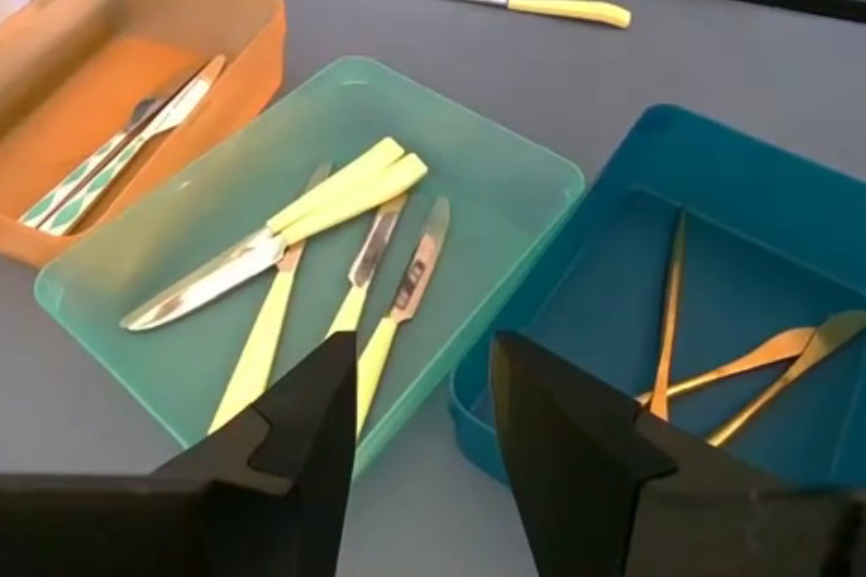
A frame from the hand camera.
- What left-right and up-down translation of the end effector aligns it with the teal tray at <358, 104>, leaving depth alone (metres)?
- 0.017 m left, then 0.006 m up
- Please report the left/right offset of the dark blue tray at <811, 245> from the gripper. Use metres.
- 0.266 m right
- Give the horizontal offset in the image from the fingertips to the orange-tan utensil at <781, 346>. Use metres.
- 0.230 m right
- Sideways adjustment for the patterned handle at <74, 204> (metres)?
- 0.208 m left
- Would the patterned handle at <74, 204> remain out ahead of the end effector after it moves 0.1 m forward?
- yes
- Teleop check — nudging the hand 0.5 m forward, would it still be short of the dark blue tray at <811, 245>?
- no
